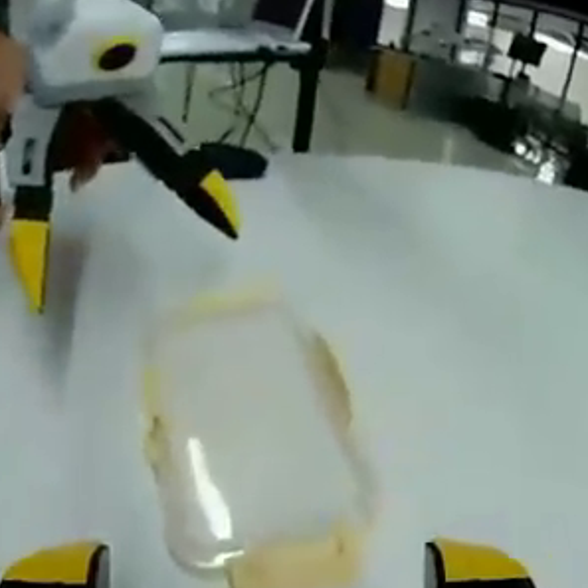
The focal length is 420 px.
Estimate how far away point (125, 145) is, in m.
0.249
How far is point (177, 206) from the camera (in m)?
0.402
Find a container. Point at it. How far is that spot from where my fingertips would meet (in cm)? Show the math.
Where the fingertips would meet: at (297, 519), depth ≈ 12.8 cm
Container: at (246, 436), depth ≈ 22.6 cm
Forward = object depth − fingertip depth = 22.6 − 12.8 = 9.8 cm
Right of the fingertips ≈ -2.0 cm
Down from the fingertips ≈ -0.7 cm
Total distance = √(forward² + right² + down²) = √(9.8² + (-2.0)² + (-0.7)²) = 10.0 cm
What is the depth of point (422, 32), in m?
3.729
